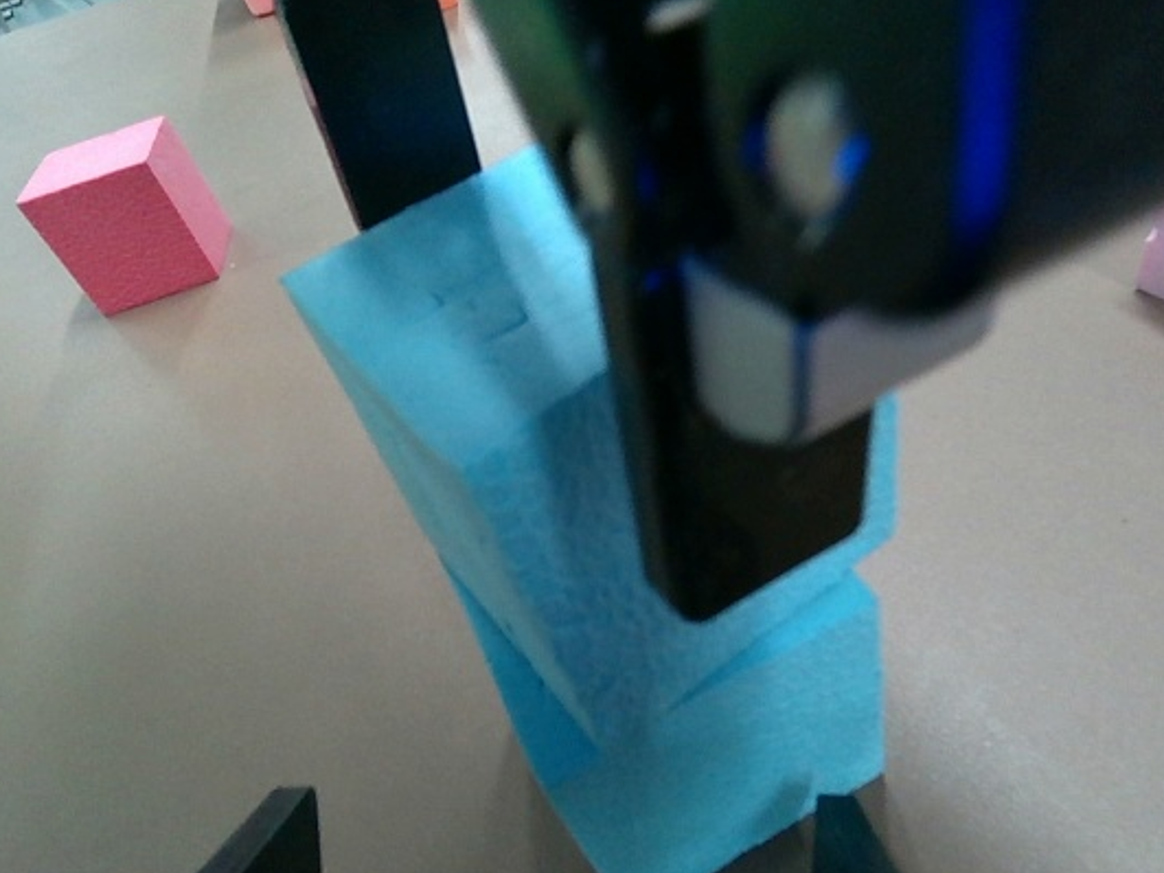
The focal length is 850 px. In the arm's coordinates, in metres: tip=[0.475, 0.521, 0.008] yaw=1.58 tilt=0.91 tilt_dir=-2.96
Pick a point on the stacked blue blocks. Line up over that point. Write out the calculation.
Stacked blue blocks: at (647, 635)
Going straight down, the gripper lands at: (574, 812)
Gap right in the picture ≈ 0.028 m
Gap up in the picture ≈ -0.006 m, after correcting for the viewing angle (in raw pixels, the point is above the landing spot)
Picture right, in the arm's axes = (cos(yaw), sin(yaw)) = (cos(1.58), sin(1.58)) = (-0.009, 1.000)
Picture up, in the arm's axes = (-sin(yaw), cos(yaw)) = (-1.000, -0.009)
Move = gap right × picture right + gap up × picture up = 0.028 × (-0.009, 1.000) + (-0.006) × (-1.000, -0.009) = (0.006, 0.028) m
Goal = tip + move = (0.475, 0.521) + (0.006, 0.028) = (0.481, 0.549) m
Distance to move = √(0.006² + 0.028²) = 0.029 m
Lined up already (within 0.02 m)? 0.029 ≥ 0.02, so no
